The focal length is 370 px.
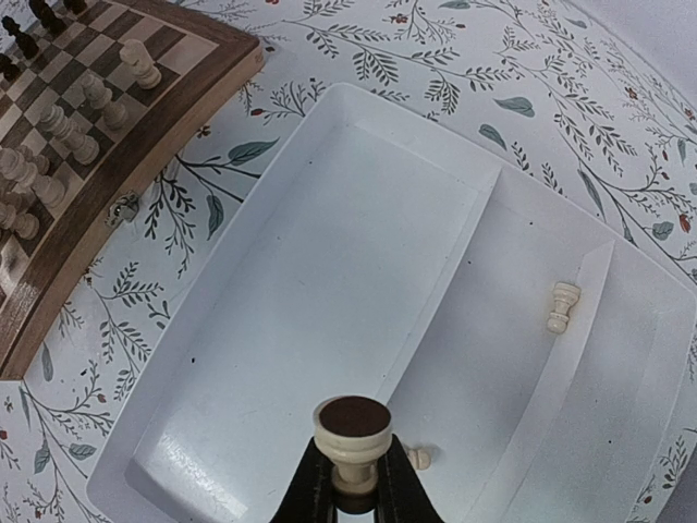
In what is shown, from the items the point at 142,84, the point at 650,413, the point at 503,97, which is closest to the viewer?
the point at 650,413

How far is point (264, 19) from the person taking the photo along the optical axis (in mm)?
252

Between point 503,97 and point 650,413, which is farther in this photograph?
point 503,97

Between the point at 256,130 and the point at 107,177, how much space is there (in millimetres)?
98

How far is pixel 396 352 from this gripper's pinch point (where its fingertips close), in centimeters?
9.6

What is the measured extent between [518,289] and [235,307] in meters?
0.157

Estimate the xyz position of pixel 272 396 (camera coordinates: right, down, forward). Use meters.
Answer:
(-0.040, 0.070, 0.179)

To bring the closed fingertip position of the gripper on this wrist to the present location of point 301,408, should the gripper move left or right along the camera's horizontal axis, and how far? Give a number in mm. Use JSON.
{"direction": "left", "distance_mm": 26}

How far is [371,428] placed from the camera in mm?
66

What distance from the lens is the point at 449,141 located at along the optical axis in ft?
0.619

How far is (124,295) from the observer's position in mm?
192

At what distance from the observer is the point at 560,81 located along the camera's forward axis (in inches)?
9.61

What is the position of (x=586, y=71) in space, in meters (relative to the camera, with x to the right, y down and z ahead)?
(0.206, -0.163, 0.250)

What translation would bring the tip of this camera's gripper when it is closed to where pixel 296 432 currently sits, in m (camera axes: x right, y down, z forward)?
(-0.029, 0.036, 0.082)

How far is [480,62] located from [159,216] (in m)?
0.251

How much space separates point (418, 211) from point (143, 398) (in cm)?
18.1

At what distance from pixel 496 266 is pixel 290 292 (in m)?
0.115

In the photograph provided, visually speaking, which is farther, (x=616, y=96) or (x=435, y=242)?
(x=616, y=96)

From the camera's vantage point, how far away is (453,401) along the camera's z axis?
0.589 feet

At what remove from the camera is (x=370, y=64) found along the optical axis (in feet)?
0.782

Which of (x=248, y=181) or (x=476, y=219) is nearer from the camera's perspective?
(x=476, y=219)

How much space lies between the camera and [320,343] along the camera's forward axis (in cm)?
18.7

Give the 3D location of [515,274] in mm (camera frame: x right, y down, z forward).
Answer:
(94, 9, 198)

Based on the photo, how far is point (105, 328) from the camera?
18.6cm

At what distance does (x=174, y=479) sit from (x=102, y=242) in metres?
0.148

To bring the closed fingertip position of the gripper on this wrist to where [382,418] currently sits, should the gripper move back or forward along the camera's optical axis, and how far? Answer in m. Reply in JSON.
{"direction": "back", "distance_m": 0.025}

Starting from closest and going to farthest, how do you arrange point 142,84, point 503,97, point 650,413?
point 650,413 < point 142,84 < point 503,97
